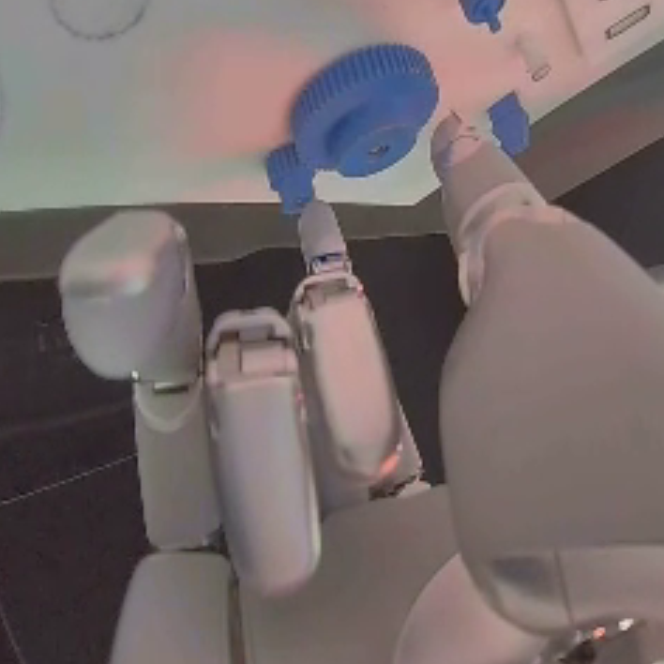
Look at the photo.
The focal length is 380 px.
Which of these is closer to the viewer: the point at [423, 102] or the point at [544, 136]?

The point at [423, 102].

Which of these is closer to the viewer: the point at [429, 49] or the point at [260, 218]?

The point at [429, 49].

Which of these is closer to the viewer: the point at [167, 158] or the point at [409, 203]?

The point at [167, 158].

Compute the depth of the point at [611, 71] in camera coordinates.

17.1 centimeters.

